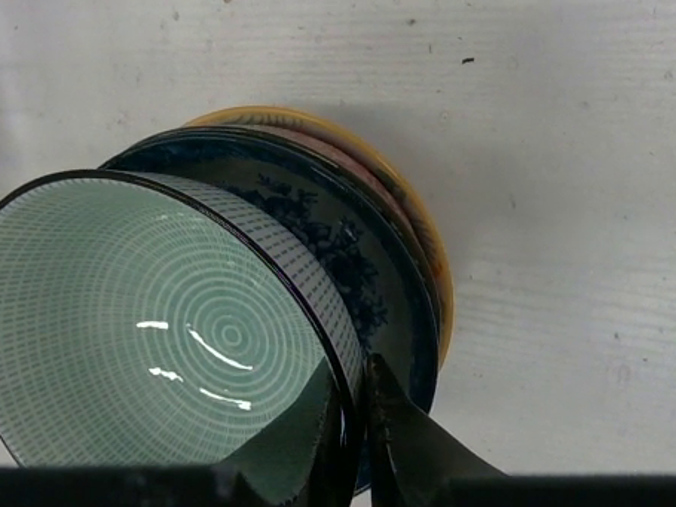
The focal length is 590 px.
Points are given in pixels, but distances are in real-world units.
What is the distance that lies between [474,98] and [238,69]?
0.304 ft

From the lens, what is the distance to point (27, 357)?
0.16m

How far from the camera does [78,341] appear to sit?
169mm

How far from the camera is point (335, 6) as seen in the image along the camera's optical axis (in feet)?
0.71

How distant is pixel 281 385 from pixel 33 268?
7.5 cm

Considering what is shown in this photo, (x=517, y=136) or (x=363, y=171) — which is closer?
(x=363, y=171)

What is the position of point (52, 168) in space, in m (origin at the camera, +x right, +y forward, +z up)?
(-0.132, 0.276, 0.039)

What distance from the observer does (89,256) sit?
0.530 feet

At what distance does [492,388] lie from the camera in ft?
0.79

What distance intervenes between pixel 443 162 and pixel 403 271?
0.08 metres

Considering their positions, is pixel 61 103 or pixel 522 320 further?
pixel 61 103

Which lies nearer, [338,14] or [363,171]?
[363,171]

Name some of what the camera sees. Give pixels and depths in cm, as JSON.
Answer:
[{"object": "yellow-rimmed bowl", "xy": [437, 263], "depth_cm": 17.3}, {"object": "top bowl", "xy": [156, 333], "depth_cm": 17.6}, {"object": "dark blue bowl", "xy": [372, 237], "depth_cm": 15.0}]

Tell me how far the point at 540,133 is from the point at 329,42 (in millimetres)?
84

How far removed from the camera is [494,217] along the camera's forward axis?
21.9 centimetres

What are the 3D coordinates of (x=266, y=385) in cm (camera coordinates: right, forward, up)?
(-2.1, 17.6, -4.0)

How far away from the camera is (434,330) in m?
0.16

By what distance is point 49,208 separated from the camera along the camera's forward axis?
14.6 cm
